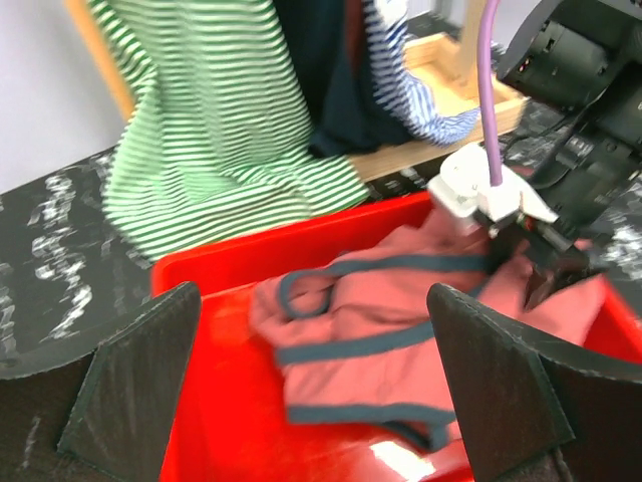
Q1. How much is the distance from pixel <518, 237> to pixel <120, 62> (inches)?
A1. 18.1 in

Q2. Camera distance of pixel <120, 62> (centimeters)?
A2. 44.8 cm

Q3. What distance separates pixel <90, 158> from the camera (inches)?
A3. 25.1 in

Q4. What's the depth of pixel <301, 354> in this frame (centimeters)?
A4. 35.7 cm

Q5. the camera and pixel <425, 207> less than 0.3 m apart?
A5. No

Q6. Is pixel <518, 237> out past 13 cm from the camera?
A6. Yes

